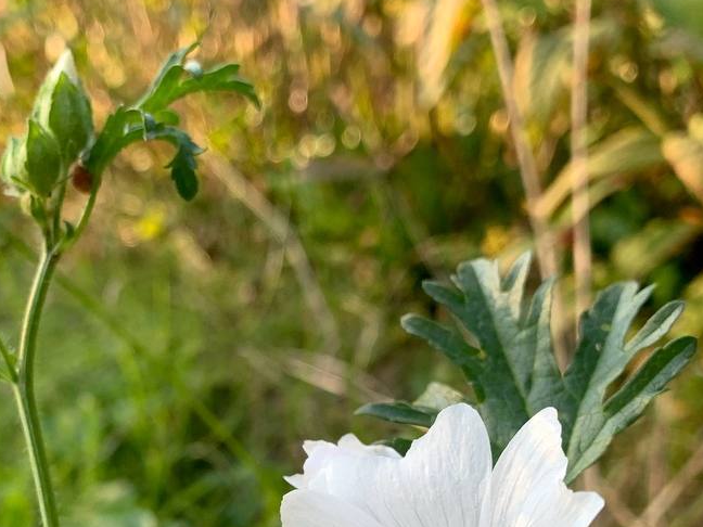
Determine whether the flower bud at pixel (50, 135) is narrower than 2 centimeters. yep
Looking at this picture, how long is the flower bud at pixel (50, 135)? Estimated 2.0 centimeters.
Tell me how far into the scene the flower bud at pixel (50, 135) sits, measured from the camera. The flower bud at pixel (50, 135) sits about 24.7 centimeters away.
